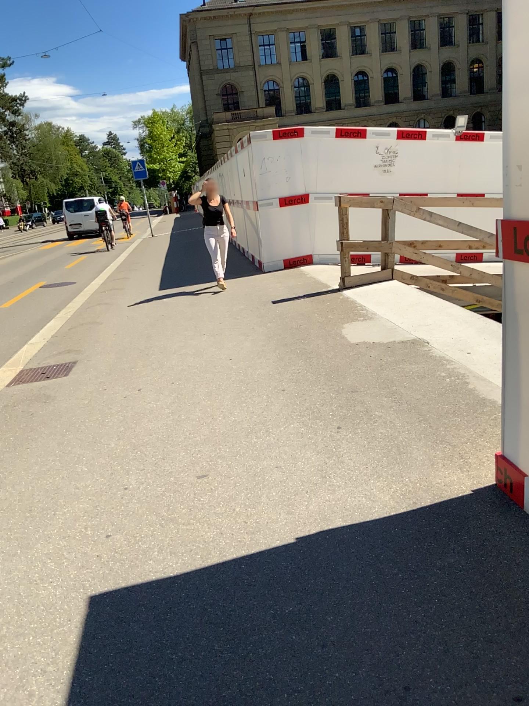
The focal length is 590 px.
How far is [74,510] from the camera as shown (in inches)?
109

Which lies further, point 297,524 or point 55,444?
point 55,444

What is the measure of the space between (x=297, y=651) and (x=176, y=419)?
6.81 ft

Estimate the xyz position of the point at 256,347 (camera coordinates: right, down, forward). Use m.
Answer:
(-0.08, -0.03, 4.94)

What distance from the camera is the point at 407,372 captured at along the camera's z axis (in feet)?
12.9

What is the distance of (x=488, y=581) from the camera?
196cm

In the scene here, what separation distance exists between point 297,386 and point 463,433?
4.13 ft

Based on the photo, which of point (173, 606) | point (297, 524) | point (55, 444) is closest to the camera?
point (173, 606)

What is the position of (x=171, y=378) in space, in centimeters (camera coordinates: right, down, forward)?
(-72, 20, 445)

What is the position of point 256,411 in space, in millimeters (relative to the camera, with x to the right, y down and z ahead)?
(-58, 373, 3654)

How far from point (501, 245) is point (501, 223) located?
0.27ft

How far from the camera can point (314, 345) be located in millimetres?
4812

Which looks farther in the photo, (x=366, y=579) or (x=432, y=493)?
(x=432, y=493)

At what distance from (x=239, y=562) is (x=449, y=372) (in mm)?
2188

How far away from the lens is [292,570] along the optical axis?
7.03 feet

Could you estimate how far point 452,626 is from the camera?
5.88ft

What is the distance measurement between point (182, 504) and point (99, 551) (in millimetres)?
430

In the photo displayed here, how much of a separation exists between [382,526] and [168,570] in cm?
86

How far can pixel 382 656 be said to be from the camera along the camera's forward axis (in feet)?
5.60

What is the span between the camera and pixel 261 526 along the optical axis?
96.2 inches

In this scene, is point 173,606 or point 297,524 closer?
point 173,606

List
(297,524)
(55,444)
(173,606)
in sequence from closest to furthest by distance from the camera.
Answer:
1. (173,606)
2. (297,524)
3. (55,444)

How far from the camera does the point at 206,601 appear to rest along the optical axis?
205 centimetres
